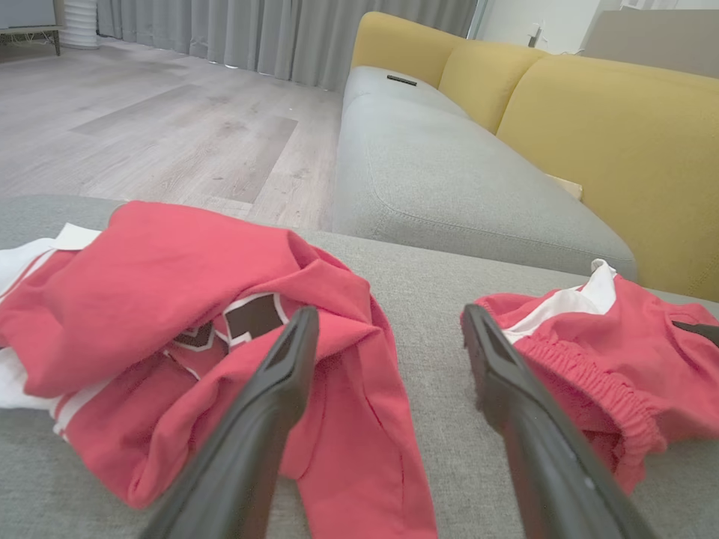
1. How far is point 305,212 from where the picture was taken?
Approximately 123.6 cm.
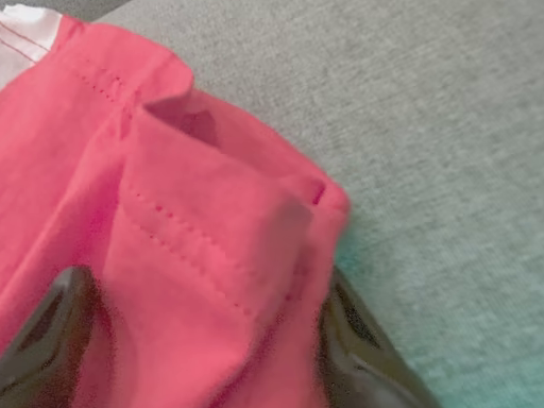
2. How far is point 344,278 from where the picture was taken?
Approximately 9.6 cm.
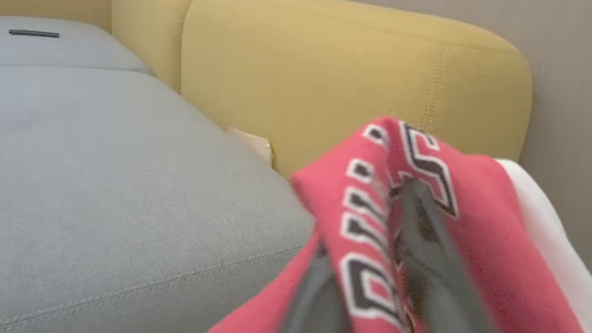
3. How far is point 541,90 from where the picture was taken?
Approximately 68.3 cm.
